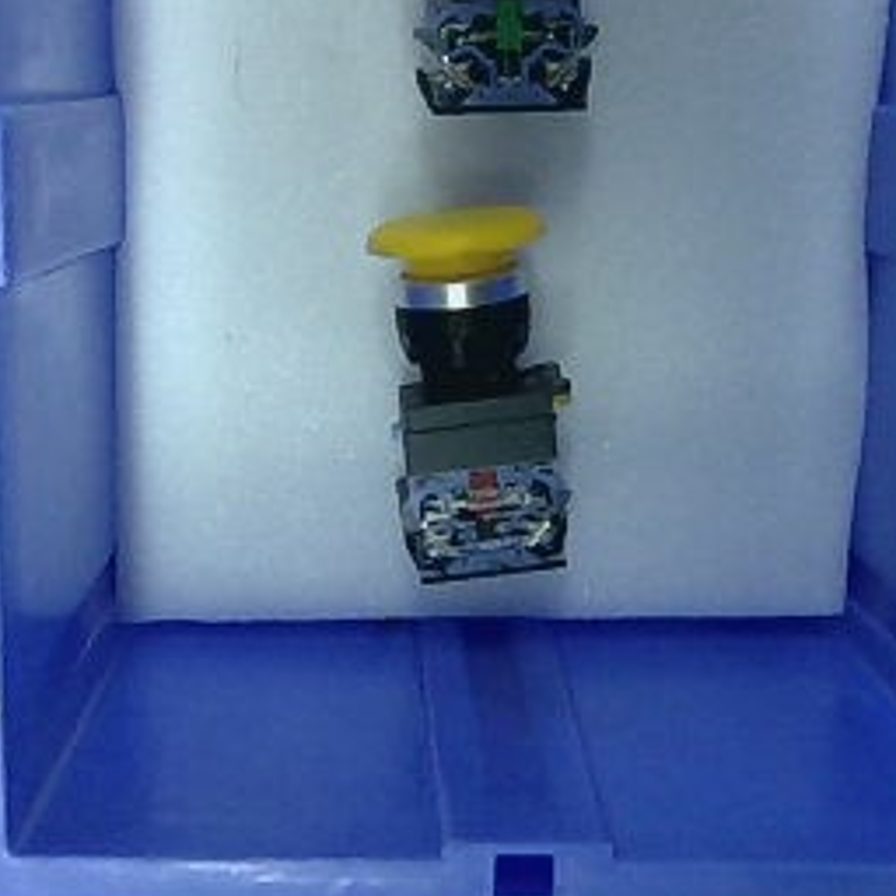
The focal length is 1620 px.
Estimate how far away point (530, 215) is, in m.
0.350
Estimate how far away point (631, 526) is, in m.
0.378
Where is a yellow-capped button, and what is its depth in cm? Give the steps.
Position in the image: (460, 243)
Edges: (376, 255), (543, 234)
Size in the image = √((543 − 376)² + (255 − 234)²) = 168 px
True size ≈ 3.6 cm
Distance = focal length × true size / size in the image = 1620 × 3.6 / 168 = 34.7 cm
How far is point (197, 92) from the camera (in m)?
0.361
